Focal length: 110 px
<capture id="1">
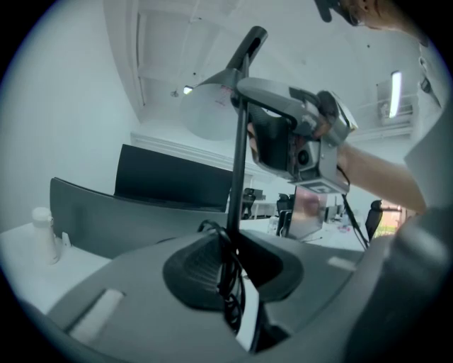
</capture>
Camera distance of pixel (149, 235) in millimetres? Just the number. 304
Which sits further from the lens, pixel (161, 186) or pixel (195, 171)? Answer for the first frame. pixel (195, 171)
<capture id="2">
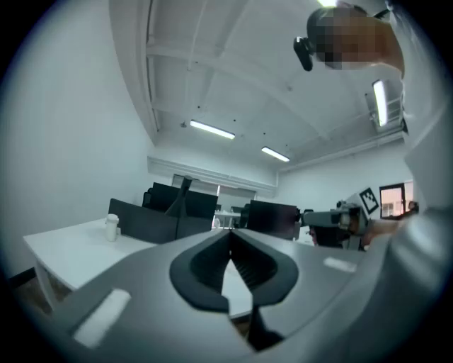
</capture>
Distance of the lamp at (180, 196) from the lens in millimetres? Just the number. 543
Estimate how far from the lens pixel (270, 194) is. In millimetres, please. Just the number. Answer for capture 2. 4997
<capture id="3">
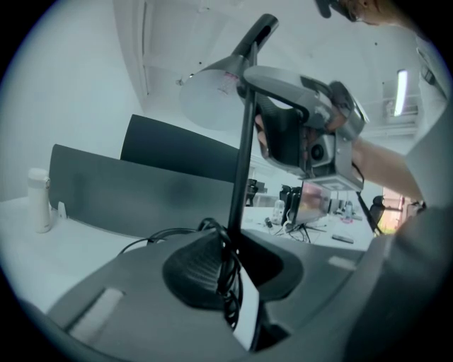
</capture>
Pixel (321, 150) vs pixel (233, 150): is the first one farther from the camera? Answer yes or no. No
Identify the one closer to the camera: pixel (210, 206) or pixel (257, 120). pixel (257, 120)
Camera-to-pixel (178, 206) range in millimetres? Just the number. 337
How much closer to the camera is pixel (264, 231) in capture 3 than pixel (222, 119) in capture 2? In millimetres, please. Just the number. 2460
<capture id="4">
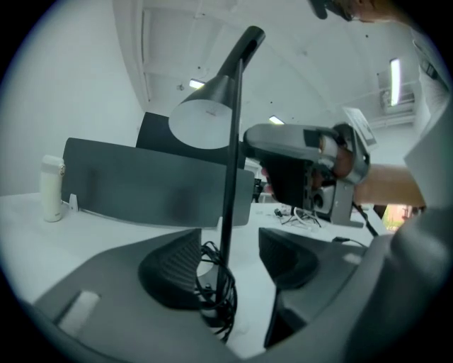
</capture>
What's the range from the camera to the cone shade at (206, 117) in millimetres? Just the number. 171
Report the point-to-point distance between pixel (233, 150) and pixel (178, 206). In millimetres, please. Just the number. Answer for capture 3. 439
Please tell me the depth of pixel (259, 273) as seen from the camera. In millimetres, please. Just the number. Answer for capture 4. 186
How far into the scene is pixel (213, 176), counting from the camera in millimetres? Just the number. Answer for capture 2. 3940
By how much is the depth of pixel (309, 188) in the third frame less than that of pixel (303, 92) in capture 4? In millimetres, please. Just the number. 1550
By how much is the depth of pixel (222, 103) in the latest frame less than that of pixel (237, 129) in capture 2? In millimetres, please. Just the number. 3204
